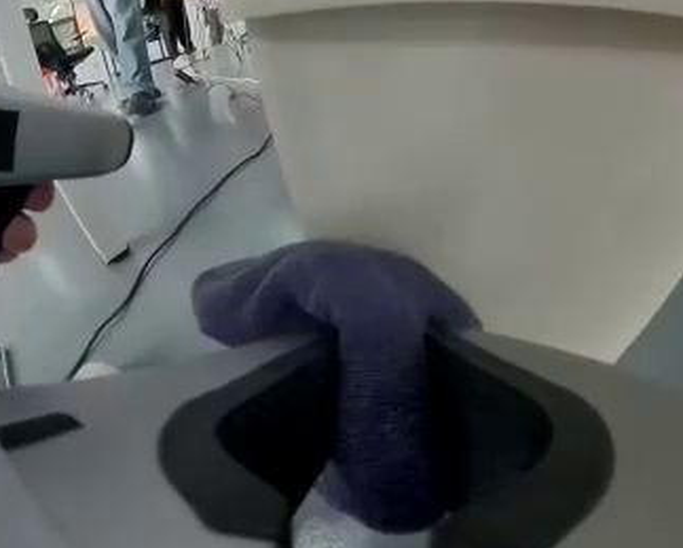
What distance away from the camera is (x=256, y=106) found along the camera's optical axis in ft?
3.90

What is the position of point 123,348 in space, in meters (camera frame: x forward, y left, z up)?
(0.448, 0.316, -0.124)

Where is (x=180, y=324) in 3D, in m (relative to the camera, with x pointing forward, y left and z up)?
(0.472, 0.236, -0.083)

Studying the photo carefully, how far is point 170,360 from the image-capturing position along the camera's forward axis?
432 mm

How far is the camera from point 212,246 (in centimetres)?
58.8

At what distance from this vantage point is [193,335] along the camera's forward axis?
457 millimetres

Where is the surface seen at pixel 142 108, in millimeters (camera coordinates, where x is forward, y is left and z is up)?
(1465, 1131, 819)

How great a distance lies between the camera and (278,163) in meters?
0.78

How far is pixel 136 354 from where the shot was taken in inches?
17.36

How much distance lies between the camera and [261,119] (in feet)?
3.48

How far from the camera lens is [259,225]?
618mm

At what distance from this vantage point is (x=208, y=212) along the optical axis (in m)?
0.67
